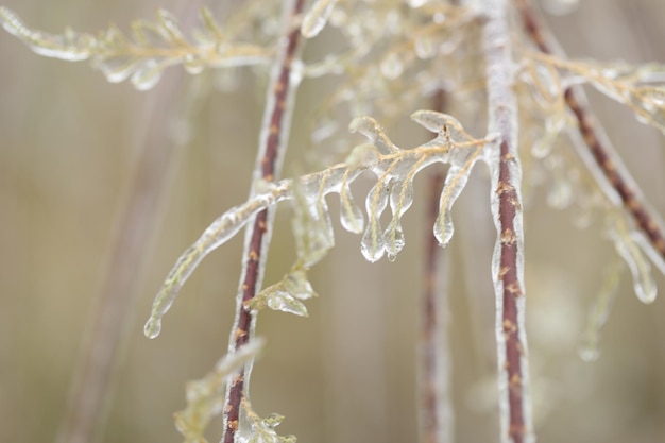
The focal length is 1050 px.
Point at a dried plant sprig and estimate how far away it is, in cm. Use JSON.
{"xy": [339, 181], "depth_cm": 16.1}
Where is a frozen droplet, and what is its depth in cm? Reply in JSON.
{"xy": [448, 200], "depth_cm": 16.3}
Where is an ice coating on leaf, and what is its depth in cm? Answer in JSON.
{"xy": [204, 250], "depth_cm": 15.1}
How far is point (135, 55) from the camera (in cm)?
19.4
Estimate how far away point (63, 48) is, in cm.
18.2
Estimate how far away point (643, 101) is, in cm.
18.3
